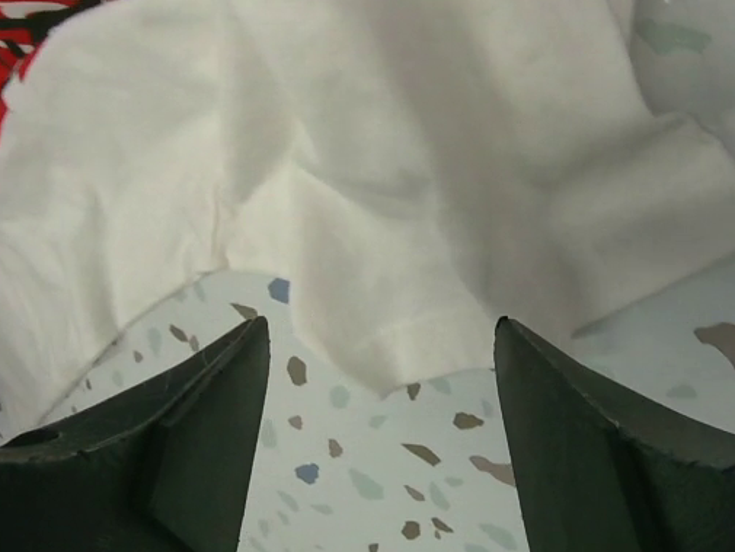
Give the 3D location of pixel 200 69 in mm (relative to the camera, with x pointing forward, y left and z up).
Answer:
(240, 70, 87)

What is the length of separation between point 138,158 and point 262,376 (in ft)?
0.61

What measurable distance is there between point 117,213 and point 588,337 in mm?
248

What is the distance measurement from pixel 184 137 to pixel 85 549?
8.85 inches

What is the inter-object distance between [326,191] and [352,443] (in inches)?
4.72

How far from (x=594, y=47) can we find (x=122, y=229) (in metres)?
0.26

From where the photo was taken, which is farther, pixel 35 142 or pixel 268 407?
pixel 35 142

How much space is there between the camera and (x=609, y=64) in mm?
154

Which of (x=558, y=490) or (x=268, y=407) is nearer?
(x=558, y=490)

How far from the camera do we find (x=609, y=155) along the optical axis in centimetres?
16.3

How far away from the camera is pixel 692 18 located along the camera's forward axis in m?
0.14

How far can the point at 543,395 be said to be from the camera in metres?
0.10

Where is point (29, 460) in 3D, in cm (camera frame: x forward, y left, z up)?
(5.1, 3.0, -1.6)

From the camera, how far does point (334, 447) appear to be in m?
0.28

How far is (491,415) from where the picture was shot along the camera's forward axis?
21.9 centimetres

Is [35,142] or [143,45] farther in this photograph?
[35,142]

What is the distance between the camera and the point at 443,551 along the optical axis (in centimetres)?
26.1

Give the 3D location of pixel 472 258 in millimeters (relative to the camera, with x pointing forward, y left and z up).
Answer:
(200, -37, 6)

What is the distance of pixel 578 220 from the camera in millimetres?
174

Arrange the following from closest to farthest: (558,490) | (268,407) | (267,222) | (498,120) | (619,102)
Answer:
(558,490)
(619,102)
(498,120)
(267,222)
(268,407)

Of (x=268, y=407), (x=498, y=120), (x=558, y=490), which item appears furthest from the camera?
(x=268, y=407)

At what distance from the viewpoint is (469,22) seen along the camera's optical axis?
0.563 ft

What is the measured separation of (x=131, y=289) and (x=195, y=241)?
0.07m
